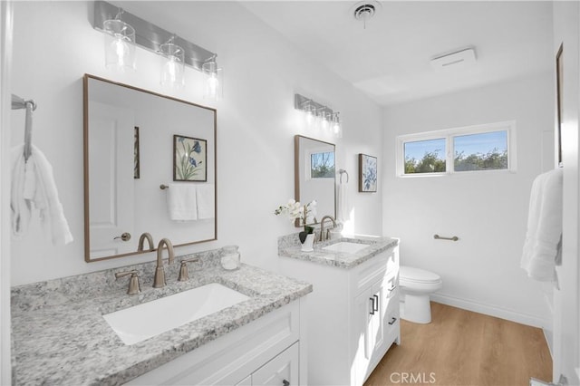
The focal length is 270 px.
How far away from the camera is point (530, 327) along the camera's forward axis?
2709mm

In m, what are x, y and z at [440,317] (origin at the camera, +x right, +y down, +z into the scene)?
(1.63, 1.34, 2.90)

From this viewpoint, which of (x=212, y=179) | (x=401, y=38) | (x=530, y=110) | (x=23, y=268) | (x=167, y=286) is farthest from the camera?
(x=530, y=110)

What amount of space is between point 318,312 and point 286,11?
2.00 meters

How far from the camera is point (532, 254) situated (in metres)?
0.90

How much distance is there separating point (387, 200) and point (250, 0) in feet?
9.26

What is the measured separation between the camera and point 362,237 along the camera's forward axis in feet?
8.30

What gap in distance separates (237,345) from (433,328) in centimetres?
248

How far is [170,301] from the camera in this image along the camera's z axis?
117 centimetres

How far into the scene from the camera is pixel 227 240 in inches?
63.9

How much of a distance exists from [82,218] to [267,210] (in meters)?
1.07

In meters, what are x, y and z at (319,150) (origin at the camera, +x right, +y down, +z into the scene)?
(0.26, -0.37, 2.37)

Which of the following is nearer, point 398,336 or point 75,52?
point 75,52

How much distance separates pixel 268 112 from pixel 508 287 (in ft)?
10.1

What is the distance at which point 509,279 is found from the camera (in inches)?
113

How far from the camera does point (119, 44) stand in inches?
44.1

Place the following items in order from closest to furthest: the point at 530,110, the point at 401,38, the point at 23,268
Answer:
1. the point at 23,268
2. the point at 401,38
3. the point at 530,110

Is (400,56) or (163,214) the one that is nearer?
(163,214)

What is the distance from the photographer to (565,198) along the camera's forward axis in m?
0.64

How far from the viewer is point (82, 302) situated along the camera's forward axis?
1024 mm

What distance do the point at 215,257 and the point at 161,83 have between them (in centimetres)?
94

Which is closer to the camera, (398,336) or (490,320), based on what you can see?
(398,336)

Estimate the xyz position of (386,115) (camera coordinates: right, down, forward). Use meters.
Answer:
(1.31, -1.06, 3.67)
